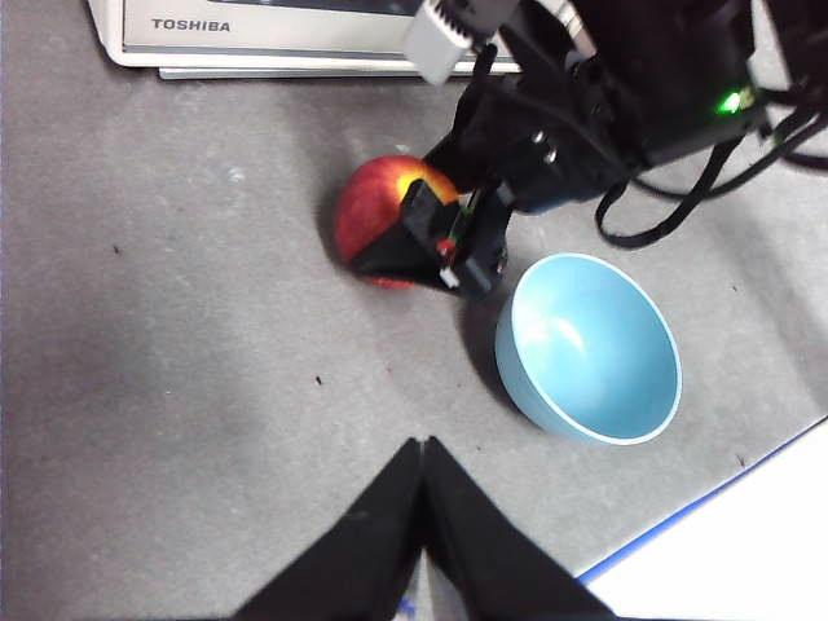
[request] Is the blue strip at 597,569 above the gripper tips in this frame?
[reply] no
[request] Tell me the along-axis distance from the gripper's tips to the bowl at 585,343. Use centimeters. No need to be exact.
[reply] ~27 cm
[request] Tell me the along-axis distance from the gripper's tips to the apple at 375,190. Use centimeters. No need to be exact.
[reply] ~22 cm
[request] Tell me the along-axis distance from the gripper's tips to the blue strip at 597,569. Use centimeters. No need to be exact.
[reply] ~17 cm
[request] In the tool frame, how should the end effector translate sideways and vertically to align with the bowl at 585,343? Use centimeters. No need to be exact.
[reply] 11 cm right / 9 cm down
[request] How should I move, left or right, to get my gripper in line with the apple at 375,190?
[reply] left
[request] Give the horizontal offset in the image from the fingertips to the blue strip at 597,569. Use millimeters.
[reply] 102 mm right
